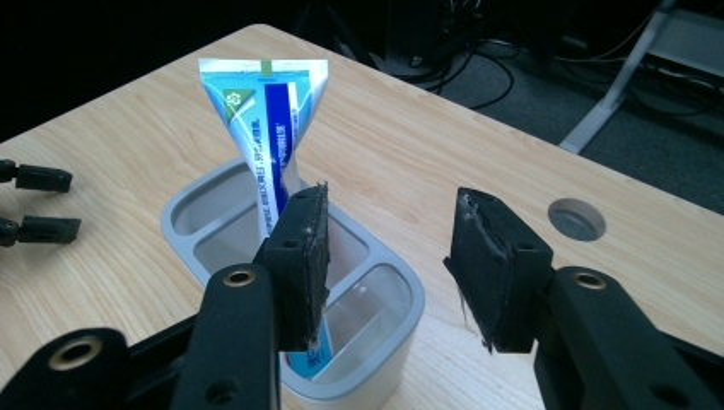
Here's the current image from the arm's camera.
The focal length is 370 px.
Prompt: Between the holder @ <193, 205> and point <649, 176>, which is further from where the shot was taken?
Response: Point <649, 176>.

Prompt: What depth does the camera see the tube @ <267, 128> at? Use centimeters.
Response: 16.9 cm.

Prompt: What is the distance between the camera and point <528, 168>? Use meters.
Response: 0.377 m.

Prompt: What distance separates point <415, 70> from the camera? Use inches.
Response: 62.8 in.

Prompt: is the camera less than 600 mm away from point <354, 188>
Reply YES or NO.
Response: YES.

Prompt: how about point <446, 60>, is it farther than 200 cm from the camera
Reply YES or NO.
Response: NO.

